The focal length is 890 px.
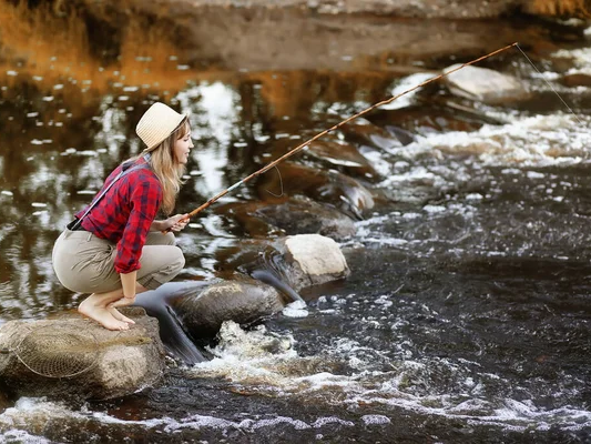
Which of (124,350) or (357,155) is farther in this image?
(357,155)

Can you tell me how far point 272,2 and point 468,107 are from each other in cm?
815

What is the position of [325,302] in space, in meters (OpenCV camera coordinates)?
(0.22, 0.58, 6.45)

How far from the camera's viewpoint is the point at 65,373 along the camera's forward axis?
15.7ft

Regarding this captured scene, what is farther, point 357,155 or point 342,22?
point 342,22

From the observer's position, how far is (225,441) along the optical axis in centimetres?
456

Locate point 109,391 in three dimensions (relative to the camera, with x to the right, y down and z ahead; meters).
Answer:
(-1.02, 0.93, 4.87)

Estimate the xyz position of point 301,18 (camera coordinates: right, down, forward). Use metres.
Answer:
(0.11, -4.14, 18.11)

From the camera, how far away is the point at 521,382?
17.0ft

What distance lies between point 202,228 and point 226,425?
10.2ft

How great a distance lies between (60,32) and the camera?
51.5ft

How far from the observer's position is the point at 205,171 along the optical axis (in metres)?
9.15

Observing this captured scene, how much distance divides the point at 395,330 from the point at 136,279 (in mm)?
1853

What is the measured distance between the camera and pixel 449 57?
14635 millimetres

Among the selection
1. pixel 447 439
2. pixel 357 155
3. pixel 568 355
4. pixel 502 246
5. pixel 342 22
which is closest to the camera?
pixel 447 439

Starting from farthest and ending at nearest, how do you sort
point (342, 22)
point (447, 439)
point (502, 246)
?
point (342, 22), point (502, 246), point (447, 439)

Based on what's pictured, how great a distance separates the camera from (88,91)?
12.0 metres

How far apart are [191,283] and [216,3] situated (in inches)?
540

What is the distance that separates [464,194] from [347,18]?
10.2 meters

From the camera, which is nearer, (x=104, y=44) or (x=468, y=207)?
(x=468, y=207)

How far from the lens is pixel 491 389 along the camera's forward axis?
511 centimetres

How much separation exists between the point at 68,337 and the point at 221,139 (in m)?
5.59

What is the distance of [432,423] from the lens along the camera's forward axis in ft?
15.5
